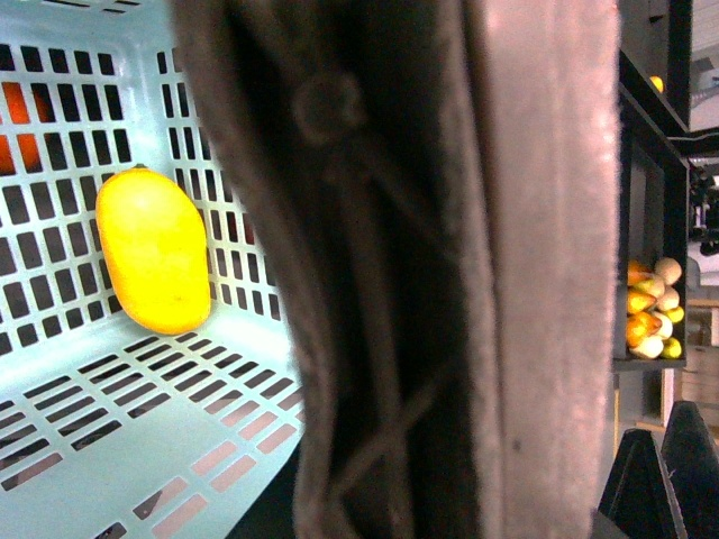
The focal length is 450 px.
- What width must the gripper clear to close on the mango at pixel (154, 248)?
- roughly 6.1 centimeters
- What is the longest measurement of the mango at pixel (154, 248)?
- roughly 10.8 centimeters
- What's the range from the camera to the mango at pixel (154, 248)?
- roughly 26.9 centimeters
